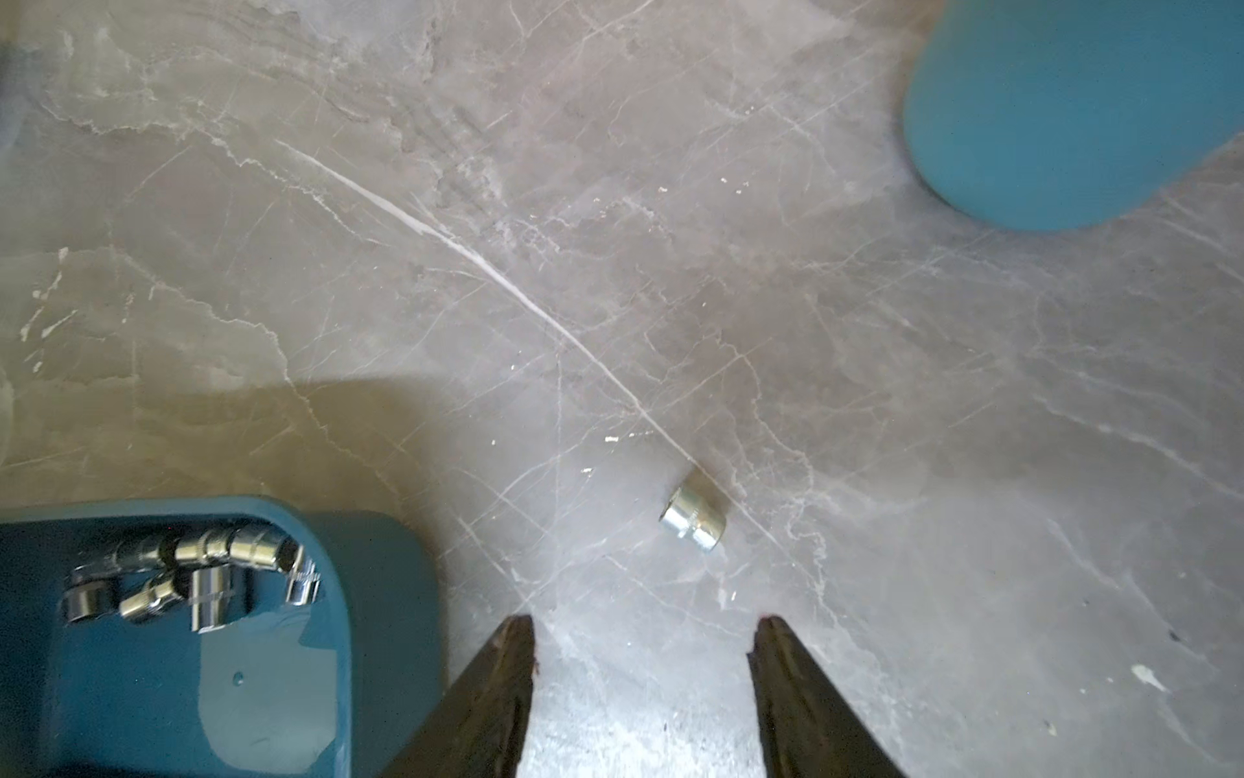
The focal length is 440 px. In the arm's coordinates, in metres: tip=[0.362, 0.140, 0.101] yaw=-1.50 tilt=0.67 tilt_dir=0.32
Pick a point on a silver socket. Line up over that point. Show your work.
Silver socket: at (689, 517)
Going straight down, the gripper lands at: (674, 560)
Offset right in the picture ≈ 0.007 m
Offset up in the picture ≈ 0.019 m
Picture right, in the arm's axes = (cos(yaw), sin(yaw)) = (cos(-1.50), sin(-1.50)) = (0.071, -0.997)
Picture up, in the arm's axes = (-sin(yaw), cos(yaw)) = (0.997, 0.071)
Move = offset right × picture right + offset up × picture up = 0.007 × (0.071, -0.997) + 0.019 × (0.997, 0.071) = (0.019, -0.006) m
New position = tip + move = (0.362, 0.140) + (0.019, -0.006) = (0.381, 0.134) m
Length of the move = √(0.019² + (-0.006)²) = 0.01992 m
Already lined up (within 0.02 m)? 0.01992 < 0.02, so yes
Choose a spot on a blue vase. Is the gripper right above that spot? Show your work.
Blue vase: at (1069, 101)
Going straight down, the gripper lands at: (674, 560)
Offset right in the picture ≈ 0.125 m
Offset up in the picture ≈ 0.137 m
Picture right, in the arm's axes = (cos(yaw), sin(yaw)) = (cos(-1.50), sin(-1.50)) = (0.071, -0.997)
Picture up, in the arm's axes = (-sin(yaw), cos(yaw)) = (0.997, 0.071)
Move = offset right × picture right + offset up × picture up = 0.125 × (0.071, -0.997) + 0.137 × (0.997, 0.071) = (0.145, -0.115) m
New position = tip + move = (0.362, 0.140) + (0.145, -0.115) = (0.507, 0.025) m
Length of the move = √(0.145² + (-0.115)²) = 0.185 m
Lined up (within 0.02 m)? 0.185 ≥ 0.02, so no
